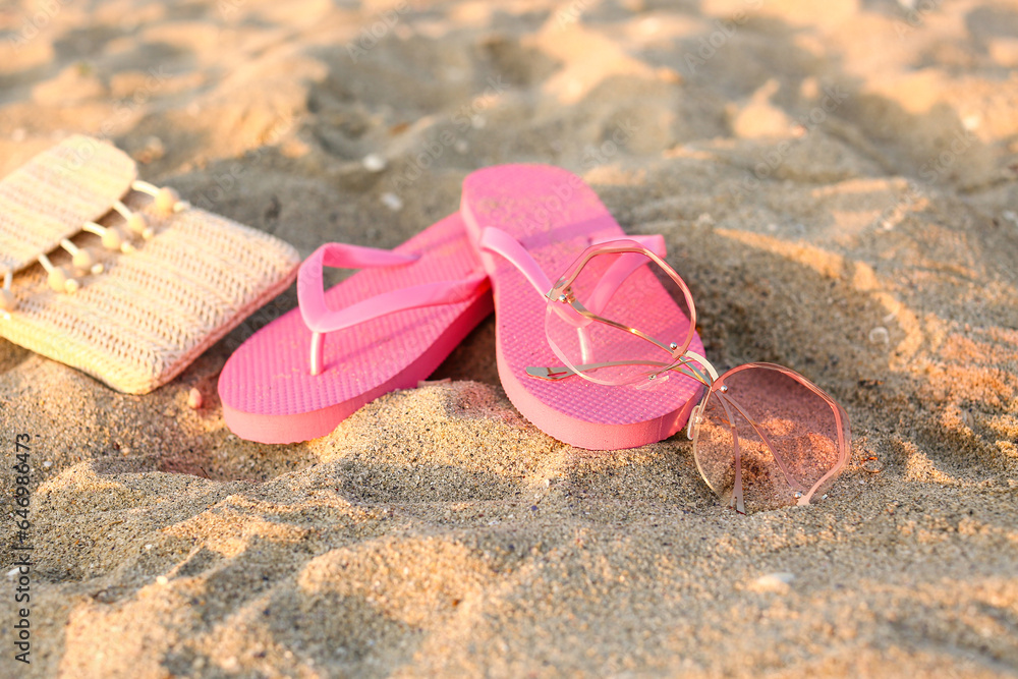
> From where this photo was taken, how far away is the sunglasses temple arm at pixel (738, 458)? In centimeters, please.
38.5
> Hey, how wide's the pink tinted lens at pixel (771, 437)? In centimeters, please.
6.0
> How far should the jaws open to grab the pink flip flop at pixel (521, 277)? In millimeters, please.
83
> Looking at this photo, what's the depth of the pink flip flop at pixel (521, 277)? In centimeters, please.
46.5
